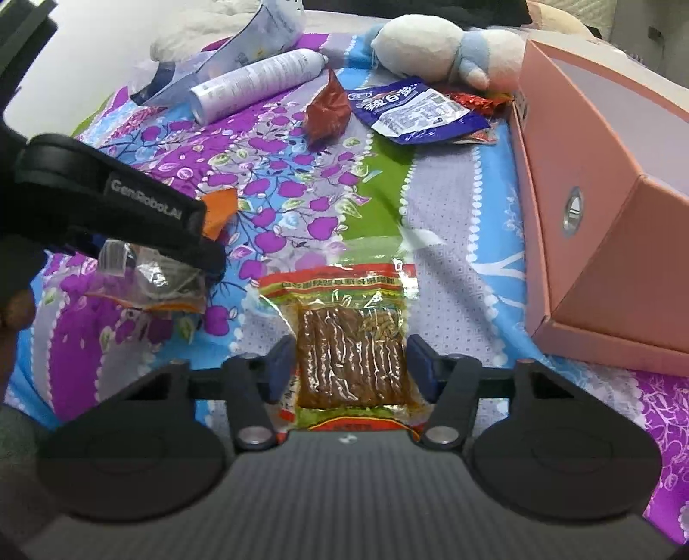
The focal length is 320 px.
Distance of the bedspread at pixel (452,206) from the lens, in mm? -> Around 238mm.
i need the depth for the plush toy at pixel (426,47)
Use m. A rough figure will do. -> I'd say 0.33m.
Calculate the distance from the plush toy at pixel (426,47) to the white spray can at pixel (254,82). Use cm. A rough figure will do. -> Looks like 23cm.
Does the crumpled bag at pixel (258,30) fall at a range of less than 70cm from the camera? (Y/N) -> Y
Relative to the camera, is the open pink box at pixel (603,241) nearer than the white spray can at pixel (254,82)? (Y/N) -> Y
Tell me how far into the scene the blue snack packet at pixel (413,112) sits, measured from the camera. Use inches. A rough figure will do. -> The camera is 12in from the blue snack packet at pixel (413,112).
